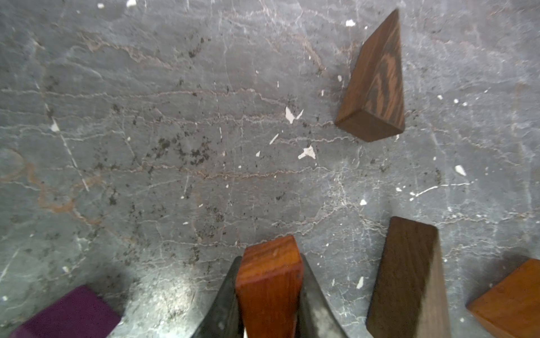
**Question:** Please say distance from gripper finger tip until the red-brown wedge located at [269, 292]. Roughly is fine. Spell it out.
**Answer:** thirty millimetres

